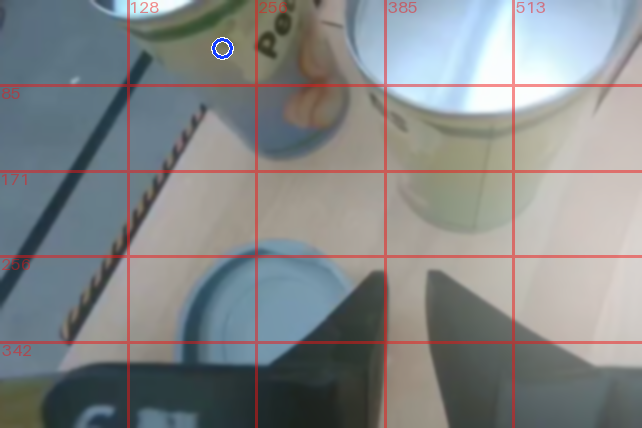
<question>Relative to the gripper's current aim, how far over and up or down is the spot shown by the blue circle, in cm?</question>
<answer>5.9 centimeters left, 6.5 centimeters up</answer>
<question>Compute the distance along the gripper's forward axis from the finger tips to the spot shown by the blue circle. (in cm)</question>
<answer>~4.2 centimeters</answer>
